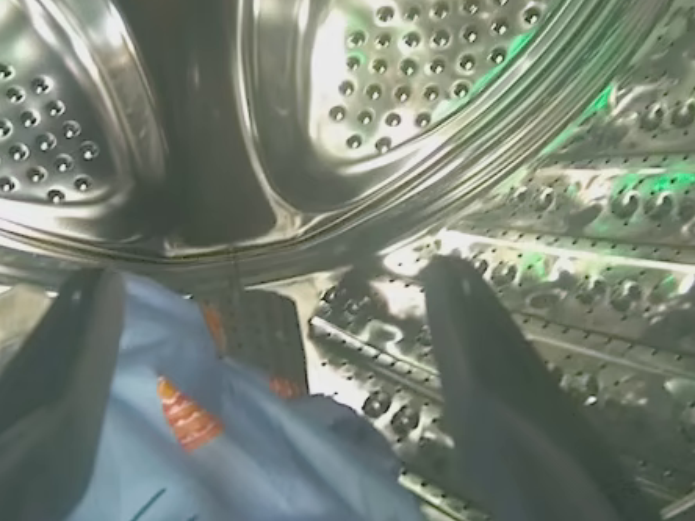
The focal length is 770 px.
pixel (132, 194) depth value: 402 mm.
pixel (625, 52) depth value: 356 mm.
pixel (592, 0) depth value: 347 mm.
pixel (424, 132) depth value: 377 mm.
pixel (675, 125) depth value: 329 mm.
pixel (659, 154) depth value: 331 mm.
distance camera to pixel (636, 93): 349 mm.
